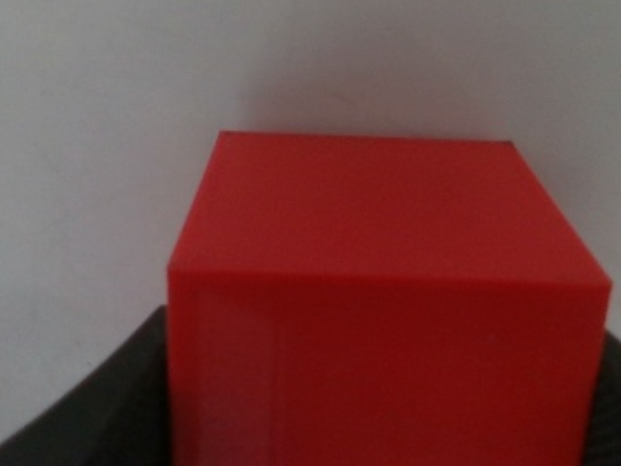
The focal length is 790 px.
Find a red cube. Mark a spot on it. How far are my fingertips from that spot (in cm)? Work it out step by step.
Where the fingertips would meet: at (366, 366), depth ≈ 11.9 cm
Red cube: at (383, 305), depth ≈ 9.0 cm
Ahead = object depth - fingertip depth = 9.0 - 11.9 = -2.9 cm
Right of the fingertips ≈ 0.0 cm
Down from the fingertips ≈ -1.5 cm
Total distance = √(ahead² + right² + down²) = √((-2.9)² + 0.0² + (-1.5)²) = 3.3 cm
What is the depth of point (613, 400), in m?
0.092
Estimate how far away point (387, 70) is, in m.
0.138
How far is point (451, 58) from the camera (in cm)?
13.7
